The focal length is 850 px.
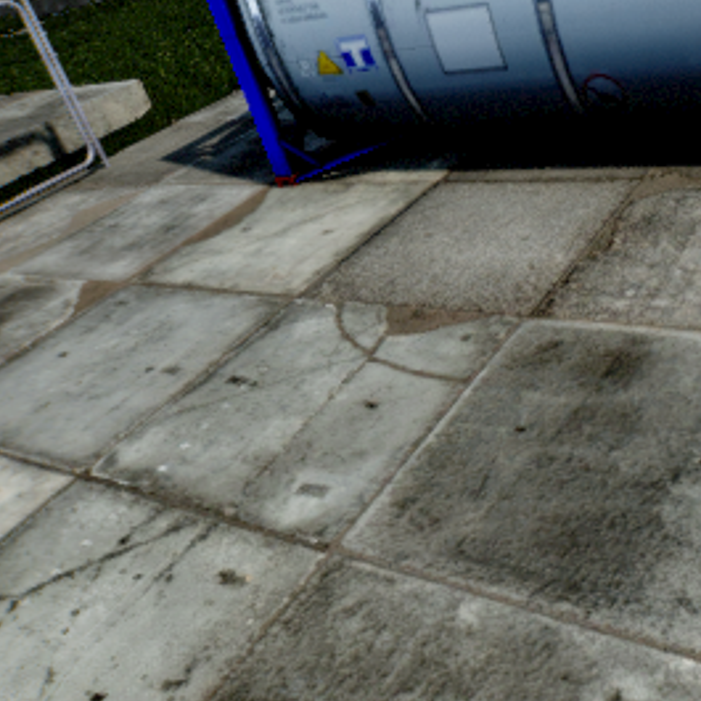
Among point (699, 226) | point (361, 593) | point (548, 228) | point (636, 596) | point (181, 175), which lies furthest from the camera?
point (181, 175)

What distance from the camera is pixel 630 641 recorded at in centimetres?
302

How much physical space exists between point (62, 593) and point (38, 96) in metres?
12.4

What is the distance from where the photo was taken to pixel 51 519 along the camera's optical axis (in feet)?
16.4

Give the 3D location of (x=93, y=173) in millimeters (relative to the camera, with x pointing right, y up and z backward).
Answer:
(-3179, 2299, -11553)

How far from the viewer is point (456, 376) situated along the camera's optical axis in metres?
4.86

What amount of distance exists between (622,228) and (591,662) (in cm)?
354

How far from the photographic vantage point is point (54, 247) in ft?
30.5

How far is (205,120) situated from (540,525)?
1001 centimetres

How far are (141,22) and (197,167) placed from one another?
1661 centimetres

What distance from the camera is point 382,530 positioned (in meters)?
4.00

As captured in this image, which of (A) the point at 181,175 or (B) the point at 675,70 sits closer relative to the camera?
(B) the point at 675,70

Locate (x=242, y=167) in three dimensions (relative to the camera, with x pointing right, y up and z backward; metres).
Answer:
(-1.14, 2.07, -9.81)

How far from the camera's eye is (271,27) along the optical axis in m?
7.67

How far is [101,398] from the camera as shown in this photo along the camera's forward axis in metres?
6.07

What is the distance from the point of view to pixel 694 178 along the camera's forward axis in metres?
6.04

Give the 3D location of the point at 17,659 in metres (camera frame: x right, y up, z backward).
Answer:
(-1.44, -1.38, -4.14)

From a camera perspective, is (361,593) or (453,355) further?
(453,355)

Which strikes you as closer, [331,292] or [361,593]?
[361,593]

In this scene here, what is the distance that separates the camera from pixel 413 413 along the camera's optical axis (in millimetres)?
4696

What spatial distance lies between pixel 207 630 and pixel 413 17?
4.91 meters

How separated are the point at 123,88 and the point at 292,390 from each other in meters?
9.71

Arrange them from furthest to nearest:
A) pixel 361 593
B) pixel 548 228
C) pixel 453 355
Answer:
pixel 548 228, pixel 453 355, pixel 361 593
